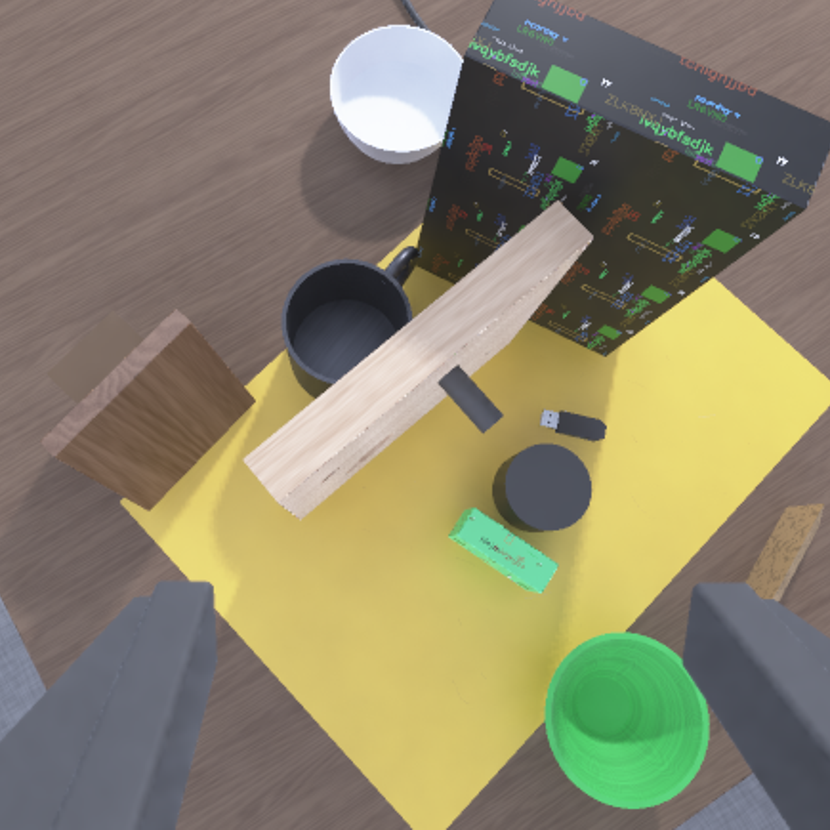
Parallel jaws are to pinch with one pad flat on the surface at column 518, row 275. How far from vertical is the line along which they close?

about 0 deg

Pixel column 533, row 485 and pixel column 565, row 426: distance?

about 6.9 cm

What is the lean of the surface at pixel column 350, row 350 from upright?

about 90 deg

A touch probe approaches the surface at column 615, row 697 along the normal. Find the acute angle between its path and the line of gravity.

about 2 deg

